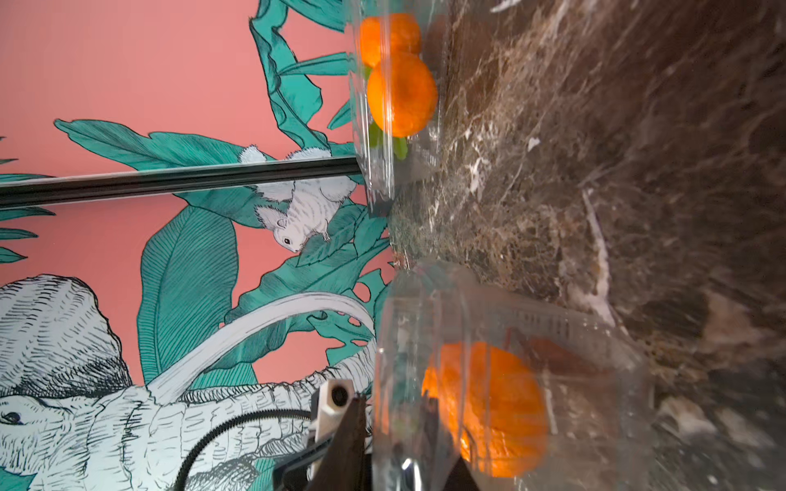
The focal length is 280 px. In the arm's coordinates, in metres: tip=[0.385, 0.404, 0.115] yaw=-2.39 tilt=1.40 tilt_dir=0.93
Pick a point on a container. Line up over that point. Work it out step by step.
Container: pixel (588, 367)
Where the gripper would land: (634, 364)
Error right in the picture ≈ -0.011 m
Error up in the picture ≈ -0.017 m
Picture right, in the arm's axes = (cos(yaw), sin(yaw)) = (cos(-2.39), sin(-2.39)) = (-0.731, -0.683)
Picture up, in the arm's axes = (-sin(yaw), cos(yaw)) = (0.683, -0.731)
Move = error right · picture right + error up · picture up = -0.011 · (-0.731, -0.683) + (-0.017) · (0.683, -0.731) = (-0.004, 0.020) m
New position = tip + move = (0.385, 0.404) + (-0.004, 0.020) = (0.381, 0.424) m
Length of the move = √((-0.004)² + 0.020²) = 0.02040 m
Lined up before moving (within 0.02 m)? 0.02040 ≥ 0.02, so no
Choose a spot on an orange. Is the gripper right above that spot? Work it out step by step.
Orange: pixel (410, 87)
Where the gripper would land: (634, 364)
Error right in the picture ≈ -0.208 m
Error up in the picture ≈ 0.063 m
Picture right, in the arm's axes = (cos(yaw), sin(yaw)) = (cos(-2.39), sin(-2.39)) = (-0.731, -0.683)
Picture up, in the arm's axes = (-sin(yaw), cos(yaw)) = (0.683, -0.731)
Move = error right · picture right + error up · picture up = -0.208 · (-0.731, -0.683) + 0.063 · (0.683, -0.731) = (0.195, 0.096) m
New position = tip + move = (0.385, 0.404) + (0.195, 0.096) = (0.580, 0.500) m
Length of the move = √(0.195² + 0.096²) = 0.217 m
Lined up (within 0.02 m)? 0.217 ≥ 0.02, so no
